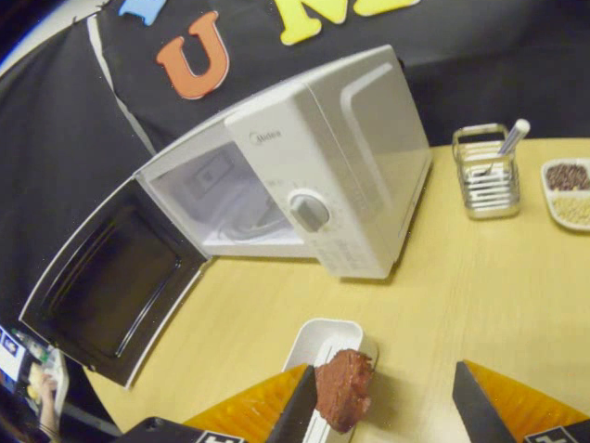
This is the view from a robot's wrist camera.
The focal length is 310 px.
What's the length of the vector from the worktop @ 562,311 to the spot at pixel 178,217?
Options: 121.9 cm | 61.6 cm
61.6 cm
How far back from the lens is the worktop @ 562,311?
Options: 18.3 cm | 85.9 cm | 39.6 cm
18.3 cm
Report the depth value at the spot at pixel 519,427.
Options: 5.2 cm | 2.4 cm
5.2 cm
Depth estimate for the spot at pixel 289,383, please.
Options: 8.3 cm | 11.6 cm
11.6 cm
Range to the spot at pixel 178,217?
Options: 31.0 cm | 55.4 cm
55.4 cm
